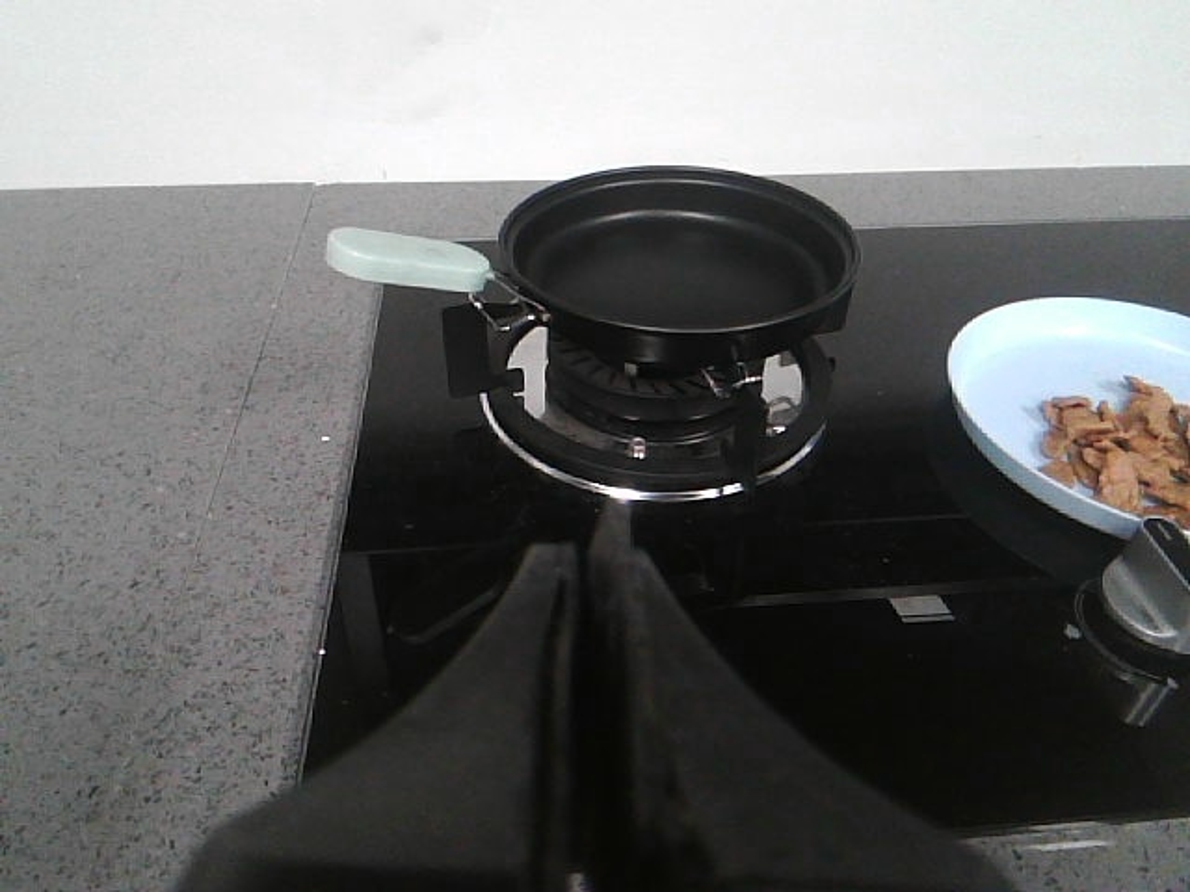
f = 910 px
**Question:** in this photo, which way does the pale-green handle have to slide to end up at the plate at (1023, 354): right or left?
**Answer:** Right.

**Question:** Which way across the photo must the plate at (1023, 354) be dragged so that it reaches the black frying pan at (675, 268)? Answer right or left.
**Answer:** Left.

